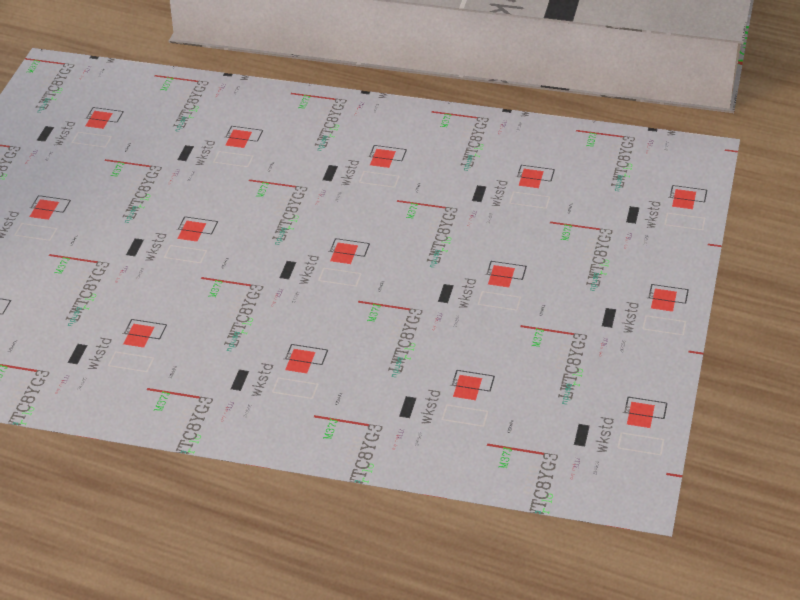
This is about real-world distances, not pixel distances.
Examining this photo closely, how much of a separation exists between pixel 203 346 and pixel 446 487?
107mm

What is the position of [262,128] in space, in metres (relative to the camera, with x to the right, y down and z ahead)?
(-0.055, -0.068, 0.733)

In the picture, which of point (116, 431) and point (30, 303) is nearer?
point (116, 431)

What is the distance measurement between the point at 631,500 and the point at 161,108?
273 mm

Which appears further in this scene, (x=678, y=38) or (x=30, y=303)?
(x=678, y=38)

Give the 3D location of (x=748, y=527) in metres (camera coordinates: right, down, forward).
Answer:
(0.109, 0.071, 0.574)

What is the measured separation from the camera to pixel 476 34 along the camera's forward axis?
29.22 inches

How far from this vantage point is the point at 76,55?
0.773 meters

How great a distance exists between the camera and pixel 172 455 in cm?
60.0

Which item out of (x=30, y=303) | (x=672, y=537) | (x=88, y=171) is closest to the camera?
(x=672, y=537)

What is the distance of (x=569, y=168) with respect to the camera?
27.99 inches

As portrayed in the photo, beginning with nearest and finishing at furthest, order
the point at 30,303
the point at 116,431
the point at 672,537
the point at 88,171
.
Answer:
the point at 672,537 < the point at 116,431 < the point at 30,303 < the point at 88,171

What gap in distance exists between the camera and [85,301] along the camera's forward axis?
0.657m

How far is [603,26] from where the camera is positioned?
72.4 cm

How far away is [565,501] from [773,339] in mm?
107

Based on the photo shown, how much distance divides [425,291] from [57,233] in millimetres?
141

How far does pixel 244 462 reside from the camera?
0.597 meters

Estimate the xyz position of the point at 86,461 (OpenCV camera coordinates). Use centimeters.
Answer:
(-10.2, 5.2, 59.9)

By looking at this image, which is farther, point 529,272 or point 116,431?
point 529,272

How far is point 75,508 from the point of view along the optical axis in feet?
1.915

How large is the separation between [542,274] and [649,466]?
3.90 inches

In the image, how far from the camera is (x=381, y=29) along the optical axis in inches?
29.59

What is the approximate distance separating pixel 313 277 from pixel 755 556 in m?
0.193
